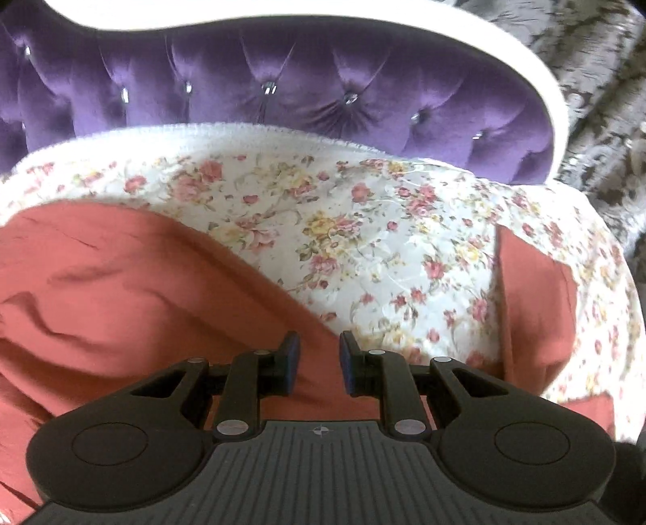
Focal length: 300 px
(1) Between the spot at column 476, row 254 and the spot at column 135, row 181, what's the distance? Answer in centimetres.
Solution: A string stretched from the spot at column 476, row 254 to the spot at column 135, row 181 would measure 39.3 cm.
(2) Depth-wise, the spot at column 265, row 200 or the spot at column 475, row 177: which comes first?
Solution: The nearer to the camera, of the spot at column 265, row 200 and the spot at column 475, row 177, is the spot at column 265, row 200.
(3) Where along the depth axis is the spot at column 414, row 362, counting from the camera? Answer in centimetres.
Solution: The spot at column 414, row 362 appears at a camera distance of 24.1 cm.
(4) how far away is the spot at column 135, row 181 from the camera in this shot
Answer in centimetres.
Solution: Along the camera's viewing axis, the spot at column 135, row 181 is 27.6 cm out.
